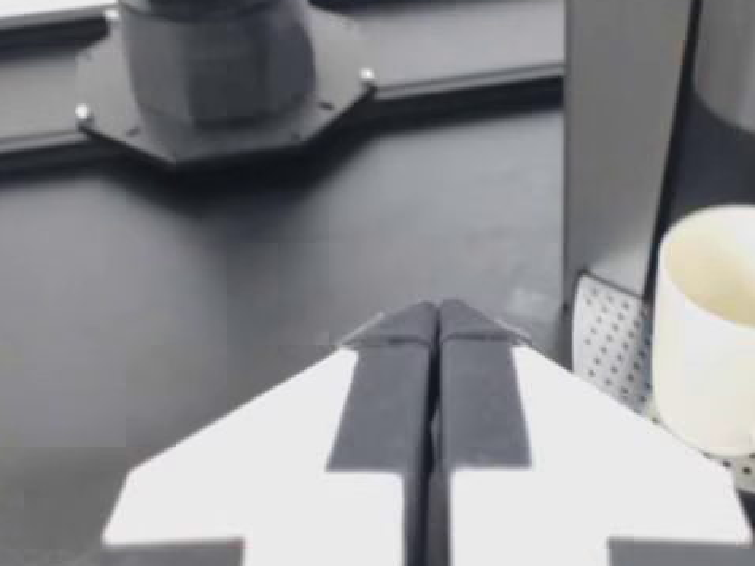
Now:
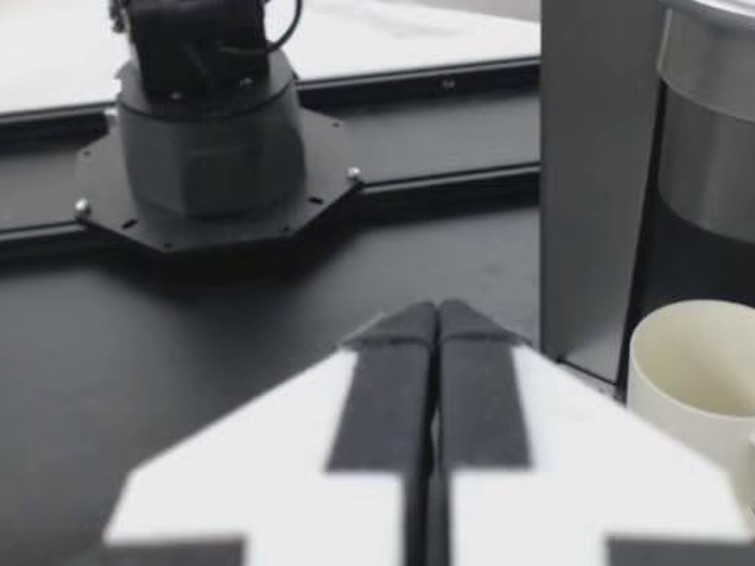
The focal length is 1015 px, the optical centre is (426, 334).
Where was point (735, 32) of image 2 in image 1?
out of view
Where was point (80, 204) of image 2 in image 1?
[81, 111]
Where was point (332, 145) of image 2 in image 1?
[344, 46]
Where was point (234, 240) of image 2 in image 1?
[242, 149]
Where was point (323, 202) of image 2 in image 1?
[334, 108]
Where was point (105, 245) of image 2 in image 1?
[110, 154]
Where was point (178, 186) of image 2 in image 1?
[183, 92]
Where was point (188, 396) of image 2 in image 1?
[196, 312]
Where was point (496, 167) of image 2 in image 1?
[517, 69]
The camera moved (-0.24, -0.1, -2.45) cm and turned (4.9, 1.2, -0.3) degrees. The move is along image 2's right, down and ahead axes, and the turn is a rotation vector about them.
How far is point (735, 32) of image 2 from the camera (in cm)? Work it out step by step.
Same point in image 1: out of view, so can't triangulate
Depth by eye ≈ 32.2 cm
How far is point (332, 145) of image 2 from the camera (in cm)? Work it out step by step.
Same point in image 1: (344, 46)
Lens distortion: small
Corrected for the turn = (344, 46) rotated by (-4.9, -1.2, 0.3) degrees = (326, 137)
Shift in y = 137 − 145 = -8 px, too small to triangulate
Depth by eye ≈ 75.9 cm
